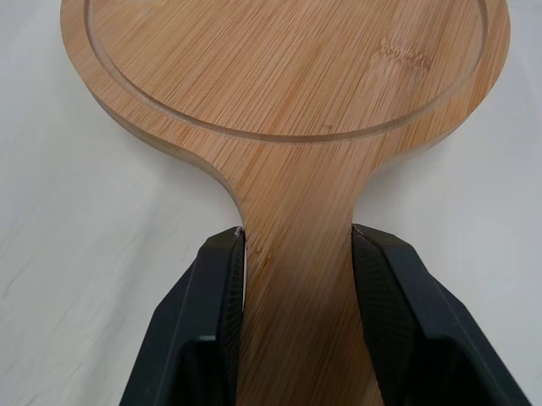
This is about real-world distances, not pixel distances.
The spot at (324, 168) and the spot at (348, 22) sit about 2.9 inches from each other.
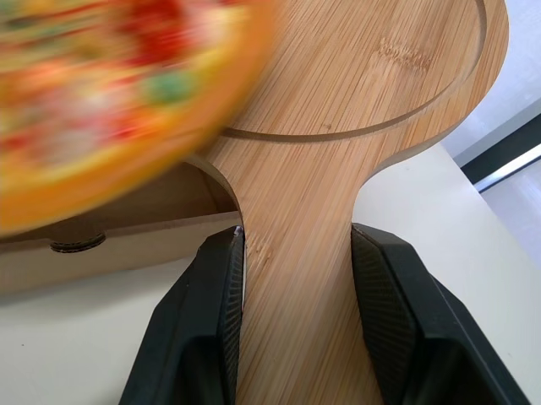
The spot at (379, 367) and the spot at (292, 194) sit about 2.1 inches from each other.
